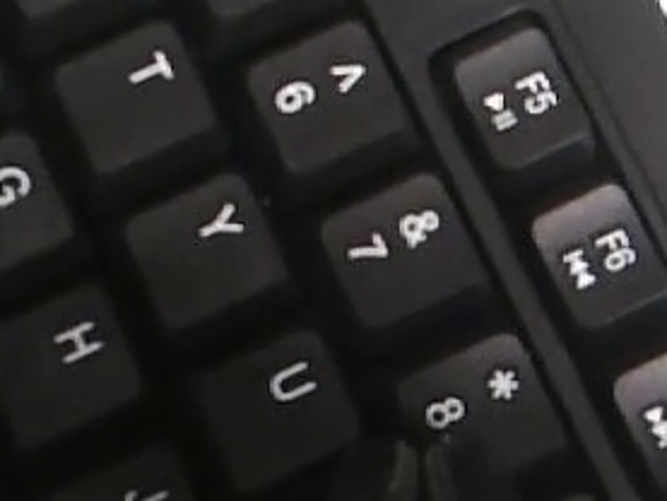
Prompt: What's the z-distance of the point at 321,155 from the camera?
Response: About 0.129 m

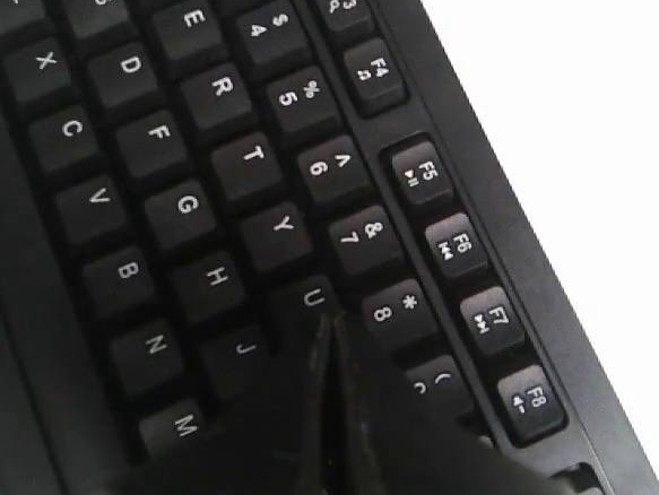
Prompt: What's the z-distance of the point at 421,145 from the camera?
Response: About 0.134 m

